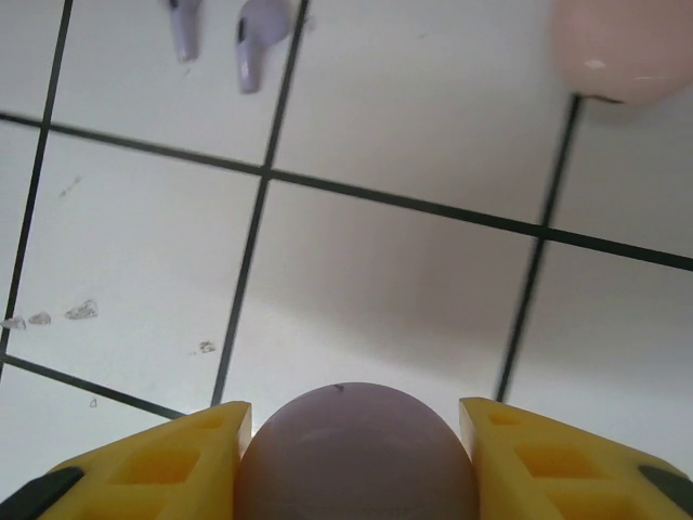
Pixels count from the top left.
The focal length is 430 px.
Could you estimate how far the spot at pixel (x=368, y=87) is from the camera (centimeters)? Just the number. 15.2
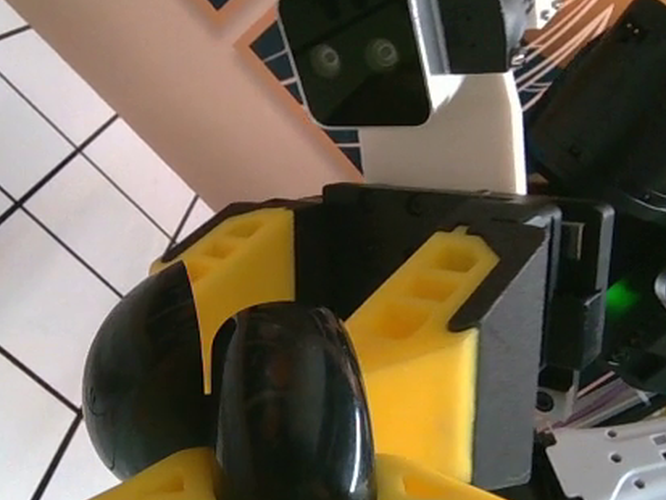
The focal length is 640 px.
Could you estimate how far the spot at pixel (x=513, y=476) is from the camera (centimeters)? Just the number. 14.1
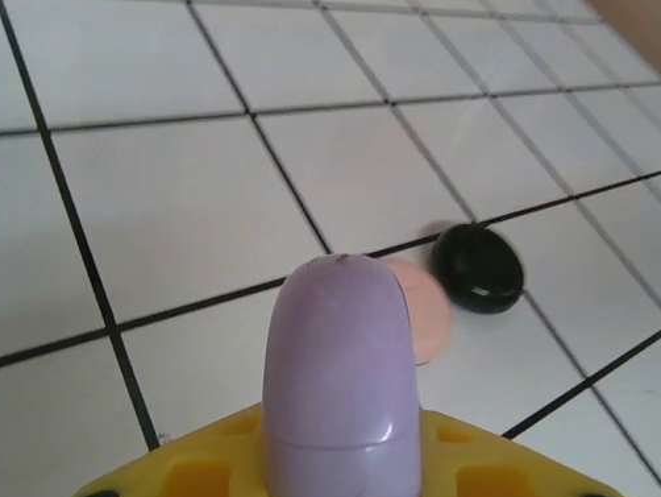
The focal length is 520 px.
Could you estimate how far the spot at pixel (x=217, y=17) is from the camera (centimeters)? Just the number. 32.0
